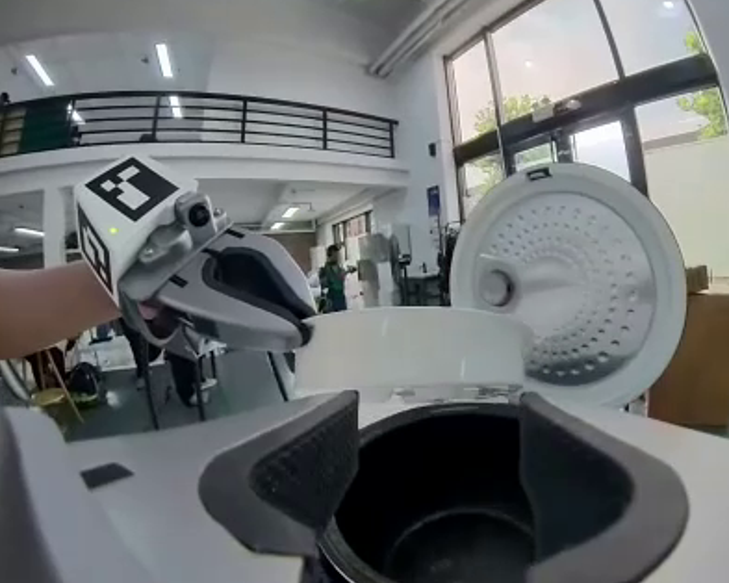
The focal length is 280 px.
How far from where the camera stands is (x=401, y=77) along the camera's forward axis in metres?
4.314

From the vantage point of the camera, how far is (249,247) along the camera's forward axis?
22.1 cm

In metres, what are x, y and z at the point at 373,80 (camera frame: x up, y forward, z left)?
(3.912, 4.459, 0.006)

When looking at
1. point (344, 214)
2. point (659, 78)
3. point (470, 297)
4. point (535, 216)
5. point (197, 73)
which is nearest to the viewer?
point (535, 216)

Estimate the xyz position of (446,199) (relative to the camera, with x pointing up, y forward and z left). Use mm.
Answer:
(1362, 3869, -1176)

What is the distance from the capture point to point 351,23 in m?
3.999

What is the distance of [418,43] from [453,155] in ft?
6.665

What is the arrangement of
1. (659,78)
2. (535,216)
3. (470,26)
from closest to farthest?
(535,216) → (659,78) → (470,26)

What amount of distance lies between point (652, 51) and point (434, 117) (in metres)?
3.085

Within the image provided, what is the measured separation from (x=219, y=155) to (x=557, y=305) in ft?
14.068

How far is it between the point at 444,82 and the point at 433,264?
9.925 feet

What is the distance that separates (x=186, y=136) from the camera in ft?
11.716

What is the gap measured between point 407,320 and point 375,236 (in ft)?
17.067

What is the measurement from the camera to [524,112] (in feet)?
8.853

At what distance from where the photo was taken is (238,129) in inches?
148.51

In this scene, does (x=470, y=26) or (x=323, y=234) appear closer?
(x=470, y=26)

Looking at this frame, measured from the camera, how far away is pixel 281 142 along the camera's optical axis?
4.032 m

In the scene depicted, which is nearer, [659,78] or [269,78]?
[659,78]

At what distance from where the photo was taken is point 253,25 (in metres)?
3.523

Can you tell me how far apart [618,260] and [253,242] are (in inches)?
12.48

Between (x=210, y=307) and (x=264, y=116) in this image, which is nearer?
(x=210, y=307)

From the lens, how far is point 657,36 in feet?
3.430

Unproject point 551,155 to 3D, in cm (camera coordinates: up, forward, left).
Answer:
(156.7, 250.0, -210.1)
